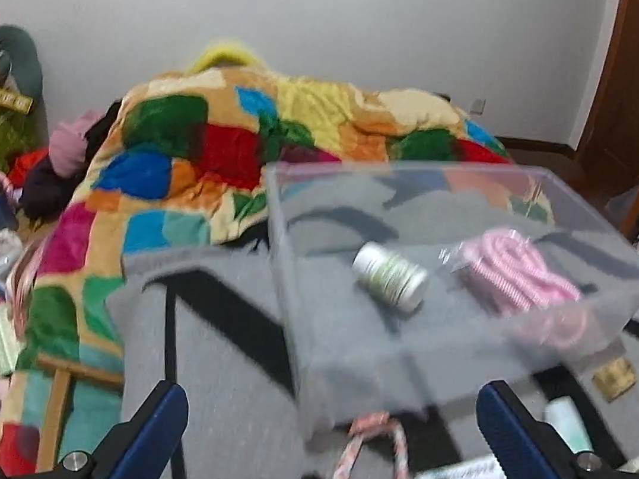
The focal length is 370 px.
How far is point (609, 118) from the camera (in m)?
1.610
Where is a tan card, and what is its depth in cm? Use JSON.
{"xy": [615, 374], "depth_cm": 19.8}
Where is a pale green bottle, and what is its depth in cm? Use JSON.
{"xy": [568, 425], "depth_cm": 17.2}
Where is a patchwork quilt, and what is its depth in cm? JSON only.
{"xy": [226, 149], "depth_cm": 60.5}
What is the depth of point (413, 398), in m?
0.183
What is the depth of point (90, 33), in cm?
101.4
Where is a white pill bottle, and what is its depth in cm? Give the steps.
Position in the image: (390, 275)
Endpoints: (354, 258), (423, 296)
Size in the image = sqrt((423 - 354)^2 + (296 - 258)^2) = 79 px
Physical size ≈ 5.5 cm
Depth = focal length * physical size / size in the image = 370 * 5.5 / 79 = 25.8 cm
